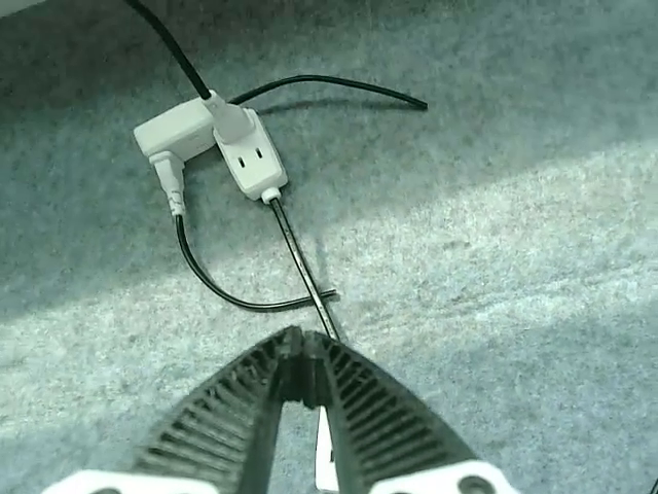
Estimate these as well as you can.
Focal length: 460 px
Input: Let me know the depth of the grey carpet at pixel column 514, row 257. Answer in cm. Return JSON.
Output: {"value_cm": 26.5}
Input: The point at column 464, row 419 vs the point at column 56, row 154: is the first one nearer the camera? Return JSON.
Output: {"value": true}
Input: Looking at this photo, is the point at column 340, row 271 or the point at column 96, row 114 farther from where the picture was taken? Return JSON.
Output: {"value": "point at column 96, row 114"}
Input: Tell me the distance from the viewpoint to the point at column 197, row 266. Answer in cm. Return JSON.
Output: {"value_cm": 28.7}
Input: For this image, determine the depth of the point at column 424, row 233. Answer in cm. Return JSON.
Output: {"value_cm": 27.5}
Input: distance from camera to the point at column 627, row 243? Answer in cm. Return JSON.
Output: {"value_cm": 25.8}
